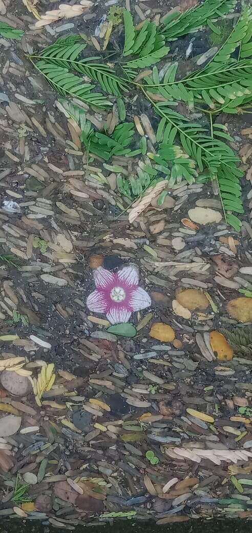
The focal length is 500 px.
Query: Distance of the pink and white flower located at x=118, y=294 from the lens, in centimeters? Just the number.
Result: 31.5
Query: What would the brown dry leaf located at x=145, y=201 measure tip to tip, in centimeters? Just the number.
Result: 3.4
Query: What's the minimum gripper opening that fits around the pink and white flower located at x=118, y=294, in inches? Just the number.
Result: 1.5
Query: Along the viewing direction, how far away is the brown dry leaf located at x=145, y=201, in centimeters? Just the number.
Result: 31.2
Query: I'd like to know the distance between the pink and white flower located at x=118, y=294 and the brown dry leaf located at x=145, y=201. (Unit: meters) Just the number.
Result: 0.061
